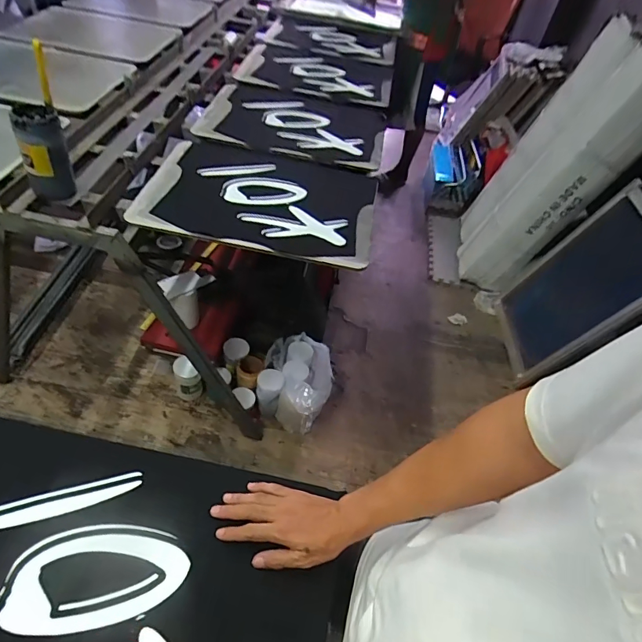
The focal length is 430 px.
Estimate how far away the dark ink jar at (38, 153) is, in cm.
96.7
